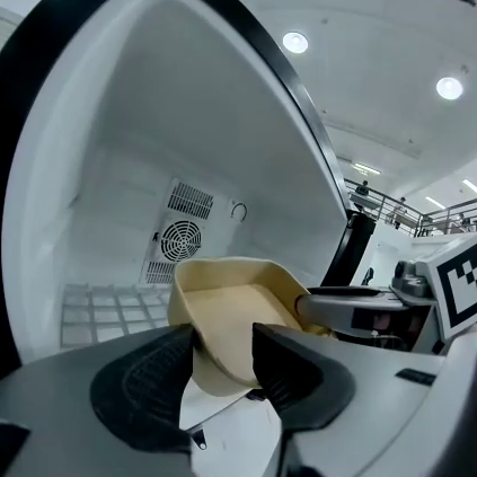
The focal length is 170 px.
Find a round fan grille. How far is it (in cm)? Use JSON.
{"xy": [180, 238], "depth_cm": 29.5}
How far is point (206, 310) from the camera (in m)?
0.135
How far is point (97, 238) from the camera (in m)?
0.215
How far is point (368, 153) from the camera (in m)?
3.972
